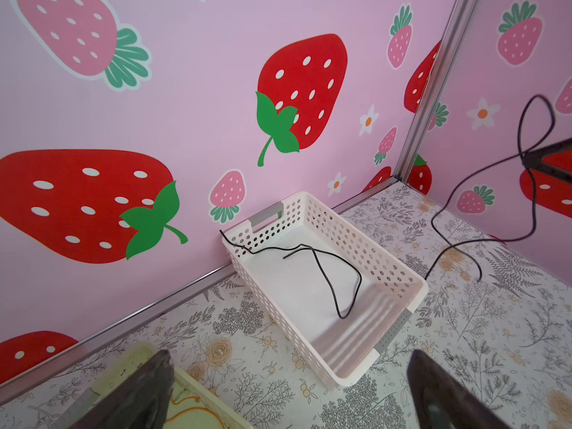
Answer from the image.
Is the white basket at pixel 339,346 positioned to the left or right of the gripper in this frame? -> Confirmed: right.
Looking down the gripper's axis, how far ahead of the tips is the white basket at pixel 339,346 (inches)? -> The white basket at pixel 339,346 is 7.9 in ahead.
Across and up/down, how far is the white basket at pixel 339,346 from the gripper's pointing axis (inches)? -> You'd move 3.1 in to the right and 9.8 in down.
